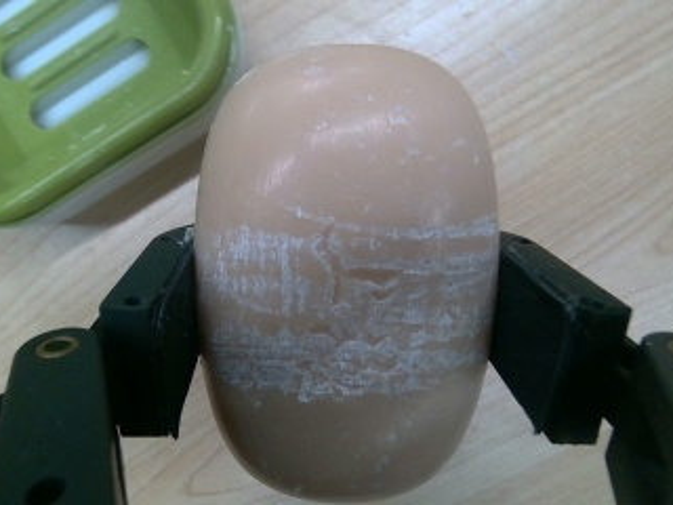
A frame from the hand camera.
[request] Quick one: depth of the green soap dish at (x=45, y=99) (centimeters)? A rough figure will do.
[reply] 14 centimetres
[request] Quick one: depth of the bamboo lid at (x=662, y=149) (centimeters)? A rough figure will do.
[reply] There isn't a bamboo lid in this view.
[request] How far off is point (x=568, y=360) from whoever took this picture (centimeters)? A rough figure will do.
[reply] 7 centimetres
